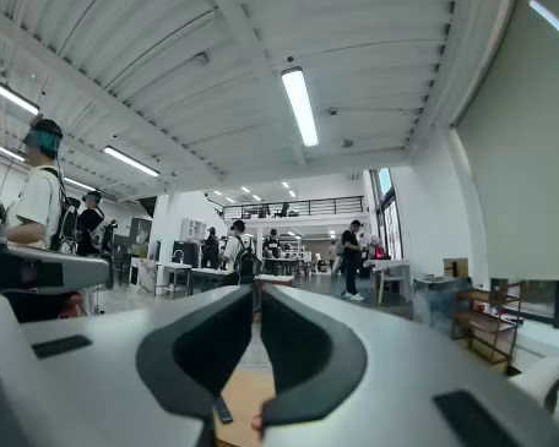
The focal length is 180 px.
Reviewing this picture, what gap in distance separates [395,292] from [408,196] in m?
2.00

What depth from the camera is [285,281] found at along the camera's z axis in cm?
286.4

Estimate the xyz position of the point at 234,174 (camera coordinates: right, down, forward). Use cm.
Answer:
(-93.3, -102.1, 369.5)

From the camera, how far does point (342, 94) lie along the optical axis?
176.5cm

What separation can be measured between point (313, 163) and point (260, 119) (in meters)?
1.41

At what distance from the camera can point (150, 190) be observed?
13.619 feet

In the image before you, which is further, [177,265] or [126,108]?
[177,265]

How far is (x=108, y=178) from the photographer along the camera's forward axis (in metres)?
3.59

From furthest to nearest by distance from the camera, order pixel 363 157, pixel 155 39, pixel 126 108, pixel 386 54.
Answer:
pixel 363 157 > pixel 126 108 > pixel 386 54 > pixel 155 39

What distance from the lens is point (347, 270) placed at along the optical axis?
3.31 metres

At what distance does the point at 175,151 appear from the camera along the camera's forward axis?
8.453 feet

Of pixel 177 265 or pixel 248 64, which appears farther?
pixel 177 265

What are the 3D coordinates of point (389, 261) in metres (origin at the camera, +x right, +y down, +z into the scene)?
(1.803, 0.658, 2.893)

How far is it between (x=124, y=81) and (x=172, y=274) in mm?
3938

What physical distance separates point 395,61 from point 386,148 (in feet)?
5.70

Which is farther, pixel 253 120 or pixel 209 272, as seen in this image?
pixel 209 272

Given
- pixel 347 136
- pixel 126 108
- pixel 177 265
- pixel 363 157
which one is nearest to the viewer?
pixel 126 108

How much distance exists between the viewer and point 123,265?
376.3 cm

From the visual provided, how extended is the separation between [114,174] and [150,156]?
5.805 ft

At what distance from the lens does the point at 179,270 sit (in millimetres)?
3575

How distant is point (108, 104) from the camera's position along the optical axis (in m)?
1.37

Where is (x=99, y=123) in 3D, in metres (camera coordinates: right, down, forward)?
(-2.714, -1.441, 1.769)

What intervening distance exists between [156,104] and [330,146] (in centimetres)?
262.8
